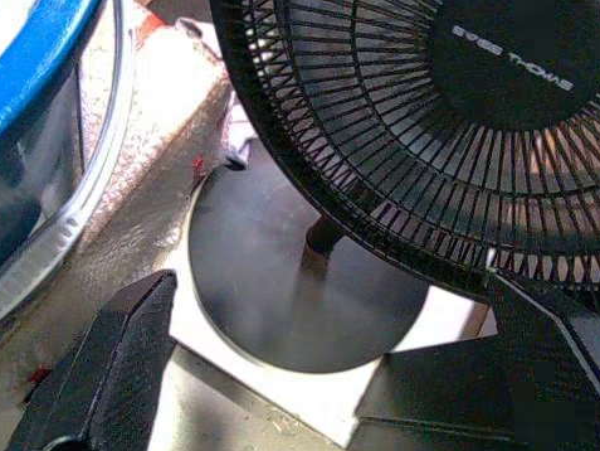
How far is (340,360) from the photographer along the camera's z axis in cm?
66.4

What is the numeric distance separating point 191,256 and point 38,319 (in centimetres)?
27.7

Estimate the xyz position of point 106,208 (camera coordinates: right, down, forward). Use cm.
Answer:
(-15.2, -1.3, 39.3)

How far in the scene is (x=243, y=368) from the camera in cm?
64.3

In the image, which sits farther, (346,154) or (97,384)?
(346,154)

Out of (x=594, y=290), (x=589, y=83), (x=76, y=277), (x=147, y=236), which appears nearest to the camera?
(x=589, y=83)

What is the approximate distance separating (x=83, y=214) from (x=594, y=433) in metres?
0.231

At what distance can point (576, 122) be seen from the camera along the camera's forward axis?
23.6 cm

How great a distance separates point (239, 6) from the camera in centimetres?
26.5

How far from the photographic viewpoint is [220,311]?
641mm

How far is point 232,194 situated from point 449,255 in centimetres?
42.0

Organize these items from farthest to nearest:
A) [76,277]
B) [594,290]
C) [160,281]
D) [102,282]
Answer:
[102,282], [76,277], [594,290], [160,281]

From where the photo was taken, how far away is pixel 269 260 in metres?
0.678

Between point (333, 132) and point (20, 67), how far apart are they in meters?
0.194

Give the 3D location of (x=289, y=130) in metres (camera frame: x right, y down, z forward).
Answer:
(-0.006, -0.057, 0.308)

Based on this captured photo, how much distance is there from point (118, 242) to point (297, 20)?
0.270 m

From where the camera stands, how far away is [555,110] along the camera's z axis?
0.235m

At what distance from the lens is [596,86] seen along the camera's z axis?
0.223 metres

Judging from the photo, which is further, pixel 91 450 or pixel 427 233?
pixel 427 233

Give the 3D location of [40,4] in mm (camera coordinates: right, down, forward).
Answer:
(-70, -59, 132)

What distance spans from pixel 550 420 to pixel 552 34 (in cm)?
18.0

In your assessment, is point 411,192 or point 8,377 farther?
point 8,377

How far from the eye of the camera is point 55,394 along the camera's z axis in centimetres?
7.3
